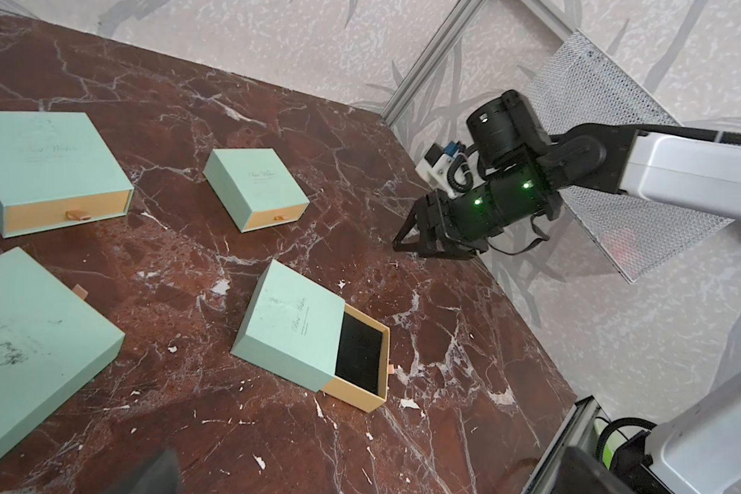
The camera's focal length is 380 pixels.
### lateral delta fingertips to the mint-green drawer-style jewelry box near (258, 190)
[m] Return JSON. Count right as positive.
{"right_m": -0.126}

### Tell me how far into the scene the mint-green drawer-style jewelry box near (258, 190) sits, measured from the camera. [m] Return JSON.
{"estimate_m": 0.443}

